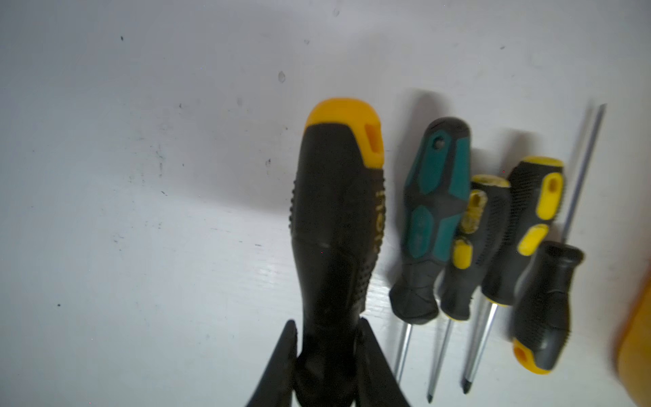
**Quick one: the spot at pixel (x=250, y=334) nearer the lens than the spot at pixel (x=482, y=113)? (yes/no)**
No

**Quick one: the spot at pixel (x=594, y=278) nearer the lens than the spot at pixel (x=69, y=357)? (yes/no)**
Yes

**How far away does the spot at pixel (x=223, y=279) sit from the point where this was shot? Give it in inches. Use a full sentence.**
The spot at pixel (x=223, y=279) has a depth from the camera of 6.2 inches.

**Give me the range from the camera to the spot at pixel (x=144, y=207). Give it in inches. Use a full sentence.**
The spot at pixel (x=144, y=207) is at a depth of 6.0 inches.

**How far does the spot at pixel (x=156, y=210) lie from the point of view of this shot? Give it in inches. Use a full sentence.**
The spot at pixel (x=156, y=210) lies at roughly 6.0 inches from the camera.

